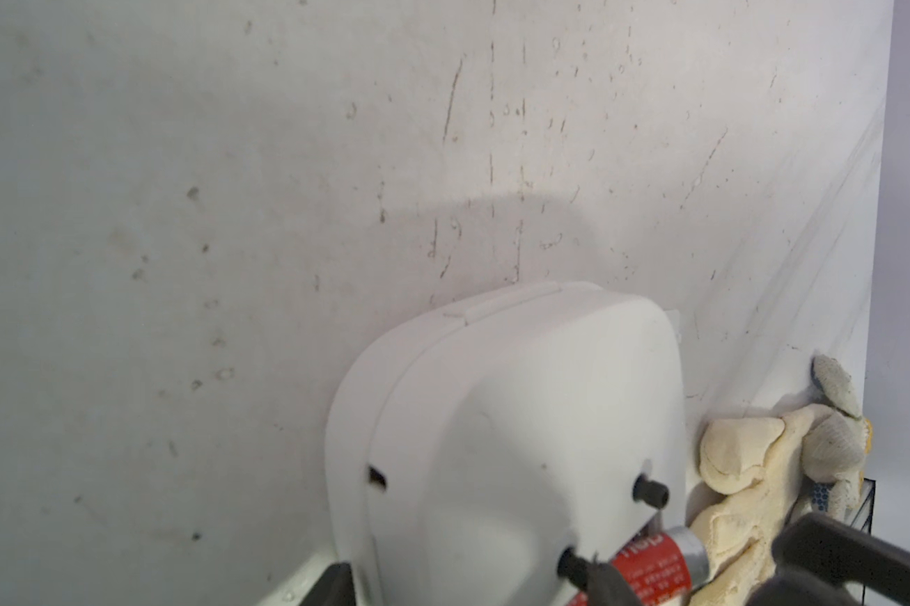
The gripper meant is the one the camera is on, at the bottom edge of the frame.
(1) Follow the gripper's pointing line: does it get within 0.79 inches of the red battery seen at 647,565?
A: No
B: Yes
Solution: A
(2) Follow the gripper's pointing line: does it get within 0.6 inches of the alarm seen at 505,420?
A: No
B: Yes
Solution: A
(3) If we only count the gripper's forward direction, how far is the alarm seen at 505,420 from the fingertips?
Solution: 0.3 inches
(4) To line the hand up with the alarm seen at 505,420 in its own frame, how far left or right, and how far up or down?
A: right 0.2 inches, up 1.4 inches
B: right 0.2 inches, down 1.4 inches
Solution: A
